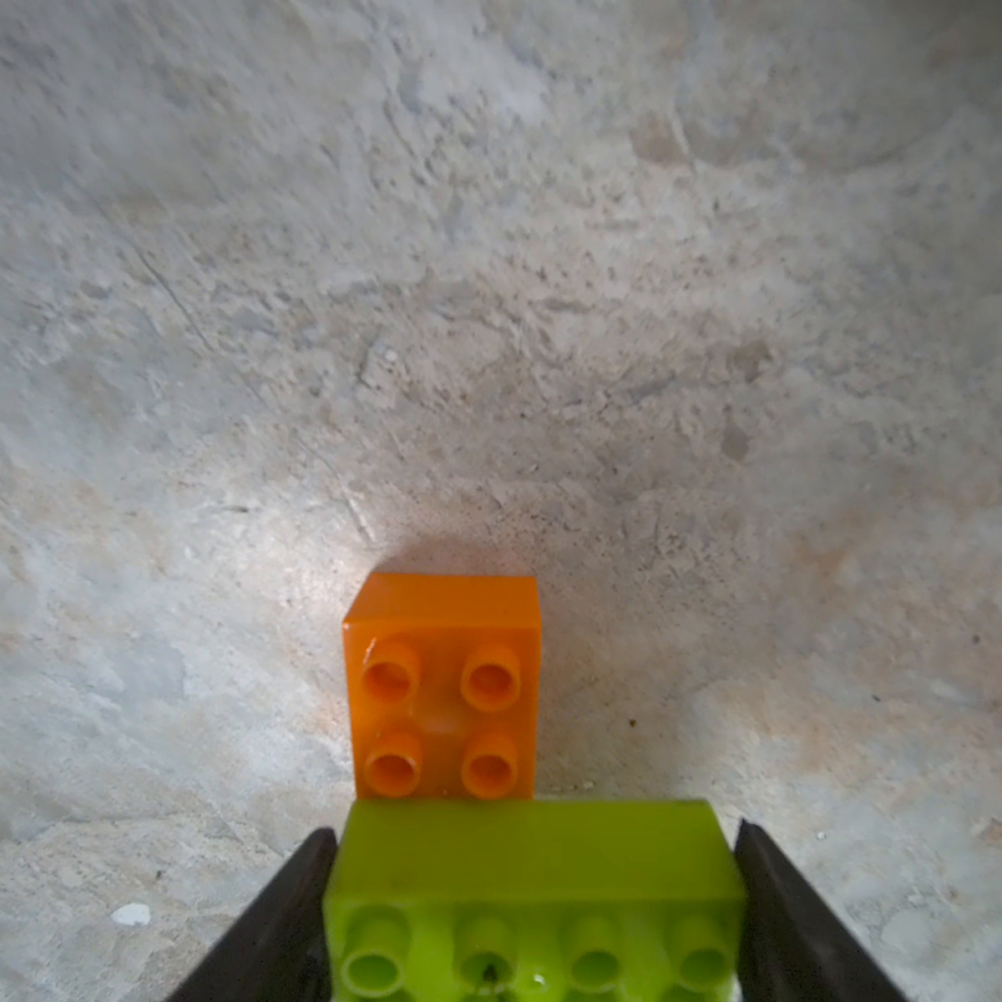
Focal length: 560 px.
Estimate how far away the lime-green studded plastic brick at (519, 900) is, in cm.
7.6
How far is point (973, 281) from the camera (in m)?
0.093
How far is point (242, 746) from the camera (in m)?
0.115
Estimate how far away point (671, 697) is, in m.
0.117
